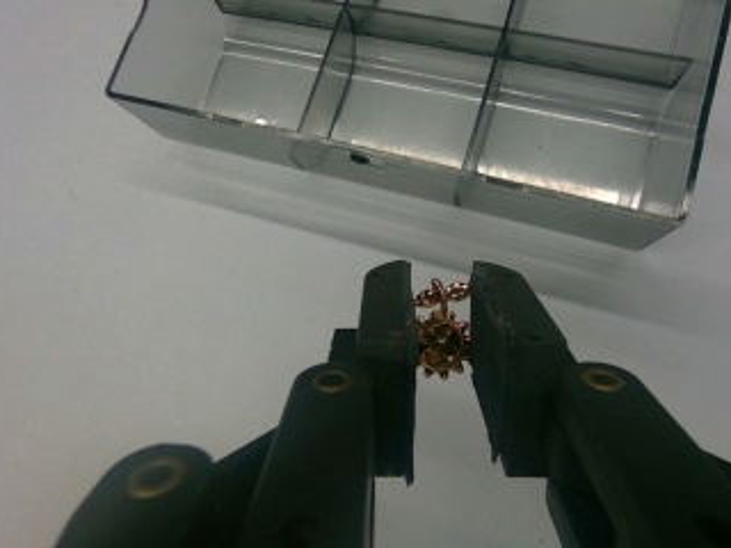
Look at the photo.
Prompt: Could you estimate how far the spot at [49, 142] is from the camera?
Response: About 228 millimeters

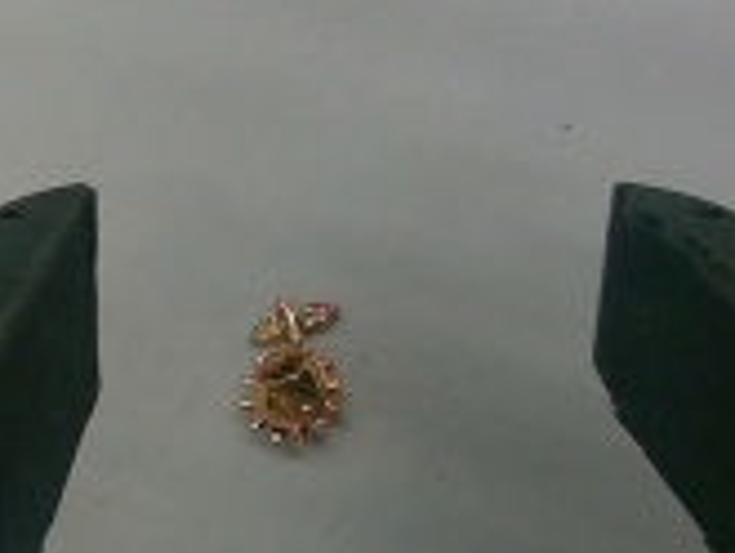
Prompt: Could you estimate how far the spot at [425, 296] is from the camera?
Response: About 148 millimeters

